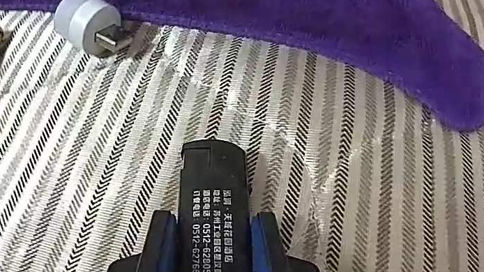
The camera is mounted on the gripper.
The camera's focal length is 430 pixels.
For a person standing where the camera is and facing the same way, which hand, right or left, is nearer to the USB plug?
(a) left
(b) right
a
Using a heat-style depth colormap where near is light and far is dark, would the USB plug or the black lighter be the darker patch? Select the USB plug or the black lighter.
(a) the USB plug
(b) the black lighter
a
If the black lighter is pushed straight away from the USB plug, which way does the black lighter slide in the image, left or right?
(a) right
(b) left
a
